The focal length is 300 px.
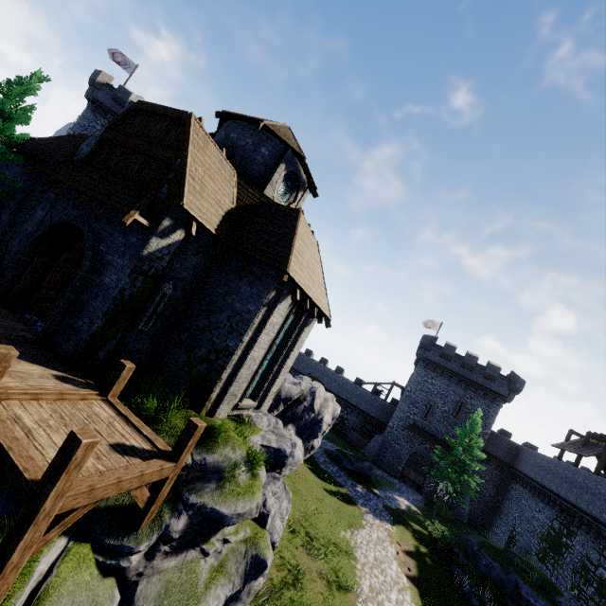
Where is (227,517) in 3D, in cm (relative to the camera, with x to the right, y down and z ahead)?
(-209, 596, 841)

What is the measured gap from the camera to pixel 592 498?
822 inches

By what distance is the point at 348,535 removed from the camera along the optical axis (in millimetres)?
17000

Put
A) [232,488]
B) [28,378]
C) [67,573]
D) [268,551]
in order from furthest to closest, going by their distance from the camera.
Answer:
[268,551], [232,488], [28,378], [67,573]

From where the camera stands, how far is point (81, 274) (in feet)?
31.0

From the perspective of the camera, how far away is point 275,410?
1581 centimetres

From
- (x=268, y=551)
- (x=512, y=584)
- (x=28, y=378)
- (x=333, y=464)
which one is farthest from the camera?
(x=333, y=464)

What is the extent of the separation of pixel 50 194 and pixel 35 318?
474cm

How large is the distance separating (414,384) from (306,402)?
84.0 ft

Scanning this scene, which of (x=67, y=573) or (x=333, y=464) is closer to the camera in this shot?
(x=67, y=573)

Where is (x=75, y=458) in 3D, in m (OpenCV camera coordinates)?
(-3.58, 2.45, 4.77)

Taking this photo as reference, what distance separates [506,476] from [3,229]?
166ft

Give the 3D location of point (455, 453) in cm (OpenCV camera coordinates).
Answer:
(1381, 1355, 2736)

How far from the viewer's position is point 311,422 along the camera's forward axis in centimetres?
1686

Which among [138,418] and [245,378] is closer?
[138,418]

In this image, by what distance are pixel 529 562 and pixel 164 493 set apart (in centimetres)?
2430

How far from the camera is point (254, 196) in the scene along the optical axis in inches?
535

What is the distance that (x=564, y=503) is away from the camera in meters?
23.4

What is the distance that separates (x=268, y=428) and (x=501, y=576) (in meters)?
17.9

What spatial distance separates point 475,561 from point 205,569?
2047 centimetres

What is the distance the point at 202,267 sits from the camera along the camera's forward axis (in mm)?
11875

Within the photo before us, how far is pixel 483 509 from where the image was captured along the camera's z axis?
35000 millimetres

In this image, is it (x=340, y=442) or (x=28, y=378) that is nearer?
(x=28, y=378)
